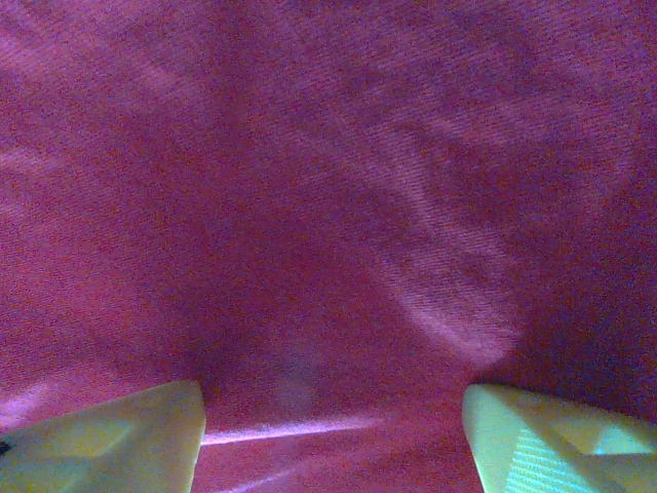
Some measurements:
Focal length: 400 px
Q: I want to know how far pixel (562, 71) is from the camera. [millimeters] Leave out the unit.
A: 55
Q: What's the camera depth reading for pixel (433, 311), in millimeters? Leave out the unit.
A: 79
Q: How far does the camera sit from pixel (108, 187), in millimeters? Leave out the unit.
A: 78
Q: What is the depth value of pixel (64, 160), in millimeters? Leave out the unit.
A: 77
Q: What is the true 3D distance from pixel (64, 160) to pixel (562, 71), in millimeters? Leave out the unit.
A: 87
